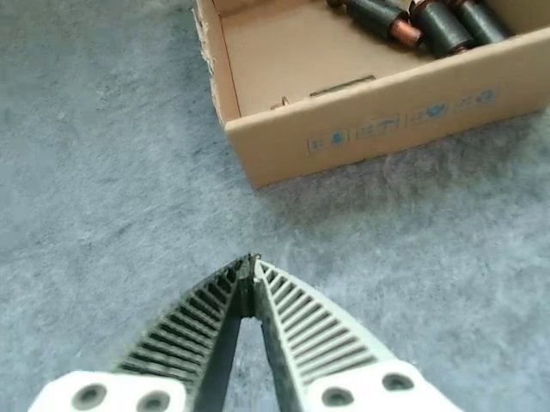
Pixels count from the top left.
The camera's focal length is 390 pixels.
How far would I have to move to get from the surface at (310, 376) to the surface at (443, 221) in a straight line (centimeters)? Leave out the unit.
11.8

From this vantage point, how far off is the surface at (276, 166) (centimeters)? Leave out the unit.
18.6

Which of these two is further from the camera: the surface at (467, 184), the surface at (310, 376)?
surface at (467, 184)

How far does the camera sit from the surface at (443, 221) (centimeters)? Leave out the unit.
17.3

What's the camera depth reading for the surface at (258, 354) (centimeters)? Leave out the unit.
16.3

I'd like the distance from the camera to the surface at (463, 226). (Unit: centimeters) Leave out the unit.
17.0

Distance, the surface at (467, 184) to the surface at (226, 260) (centimeters)? Leave out the unit.
11.8

